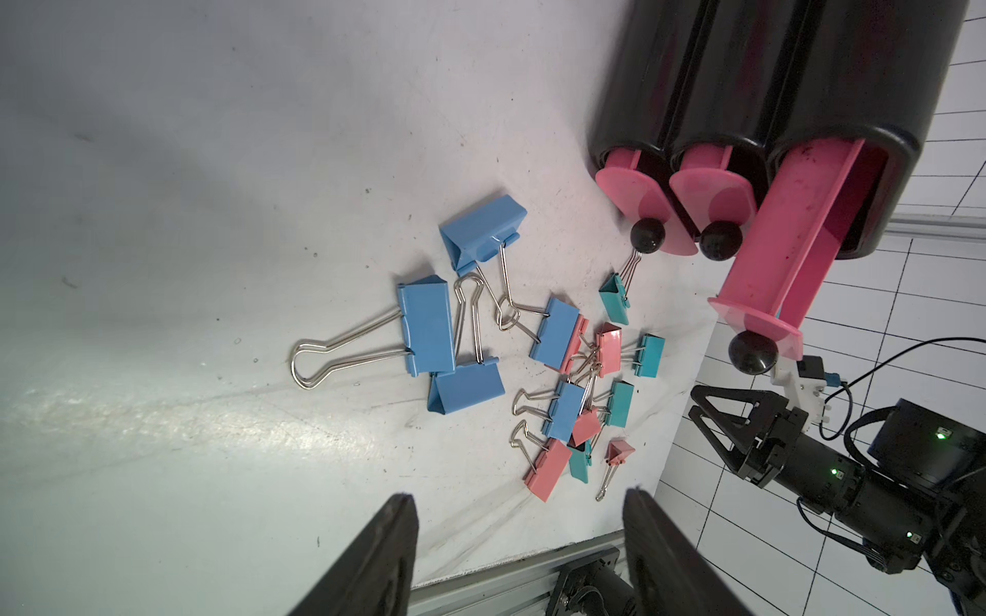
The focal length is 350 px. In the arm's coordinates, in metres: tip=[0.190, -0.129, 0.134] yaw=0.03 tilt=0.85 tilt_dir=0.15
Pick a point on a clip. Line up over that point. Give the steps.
Clip: at (422, 311)
Where the gripper would land: (328, 357)
Offset right in the image ~ 0.047 m
Offset up in the image ~ 0.013 m
Image right, in the arm's axes = (cos(yaw), sin(yaw)) = (cos(0.03), sin(0.03)) = (1.000, 0.030)
Image up, in the arm's axes = (-sin(yaw), cos(yaw)) = (-0.030, 1.000)
Move = offset right * image right + offset up * image up = 0.047 * (1.000, 0.030) + 0.013 * (-0.030, 1.000) = (0.047, 0.014) m
Target = tip + move = (0.190, -0.129) + (0.047, 0.014) = (0.237, -0.115) m
Distance to move = sqrt(0.047**2 + 0.014**2) = 0.049 m
Lined up already (within 0.02 m)? 0.049 >= 0.02, so no
